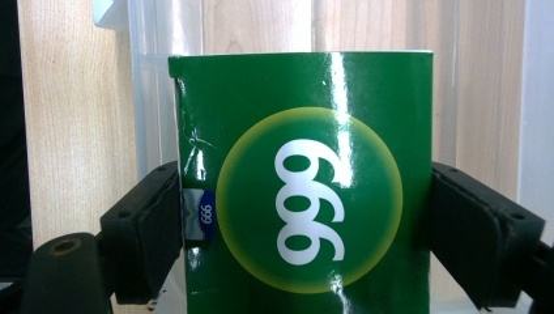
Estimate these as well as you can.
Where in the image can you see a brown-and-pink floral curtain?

not in frame

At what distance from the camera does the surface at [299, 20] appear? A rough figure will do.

7 in

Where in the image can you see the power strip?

not in the image

